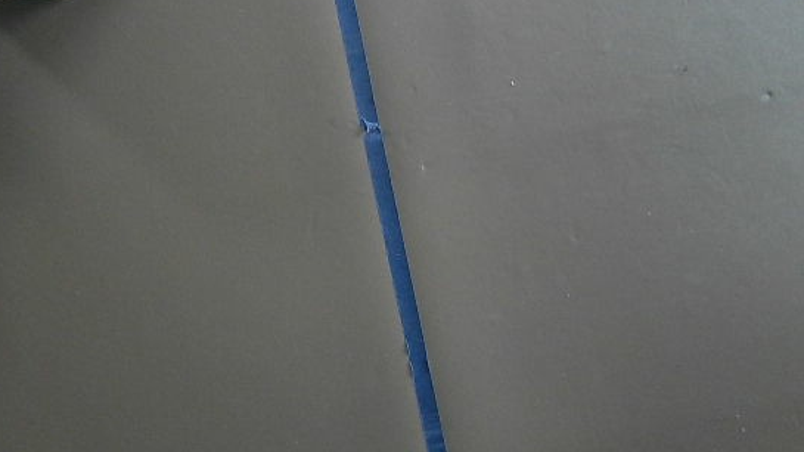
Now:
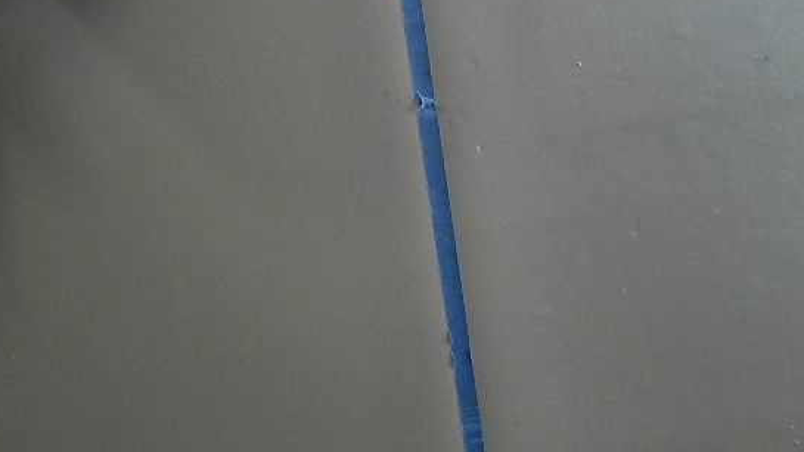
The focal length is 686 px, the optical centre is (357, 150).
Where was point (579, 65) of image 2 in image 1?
[511, 85]
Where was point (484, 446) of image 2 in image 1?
[446, 451]
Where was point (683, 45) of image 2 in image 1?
[607, 60]
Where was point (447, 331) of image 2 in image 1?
[404, 342]
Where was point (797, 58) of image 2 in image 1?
[714, 67]
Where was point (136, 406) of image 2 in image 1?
[113, 431]
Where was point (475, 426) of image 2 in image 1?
[437, 431]
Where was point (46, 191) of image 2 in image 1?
[18, 230]
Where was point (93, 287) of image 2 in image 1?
[67, 319]
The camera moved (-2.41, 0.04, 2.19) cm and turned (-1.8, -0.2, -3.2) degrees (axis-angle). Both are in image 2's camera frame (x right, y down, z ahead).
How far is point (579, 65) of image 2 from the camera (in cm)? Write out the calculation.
In image 1: (511, 85)
Lens distortion: small
Without the rotation = (511, 85) rotated by (1.8, 0.2, 3.2) degrees = (518, 72)
Disparity in x = 518 - 579 = -61 px
Pixels from centre = 518 - 357 = 161 px
Depth = (focal length * move right - pixels from centre * move ahead) / disparity = (686 * (-2.41) - 161 * 2.19) / (-61) = (-1653.26 - 352.59) / (-61) = -2005.85 / (-61) = 32.9 cm
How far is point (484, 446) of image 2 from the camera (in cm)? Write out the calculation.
In image 1: (446, 451)
Lens distortion: small
Without the rotation = (446, 451) rotated by (1.8, 0.2, 3.2) degrees = (431, 430)
Disparity in x = 431 - 484 = -53 px
Pixels from centre = 431 - 357 = 74 px
Depth = (focal length * move right - pixels from centre * move ahead) / disparity = (686 * (-2.41) - 74 * 2.19) / (-53) = (-1653.26 - 162.06) / (-53) = -1815.32 / (-53) = 34.3 cm
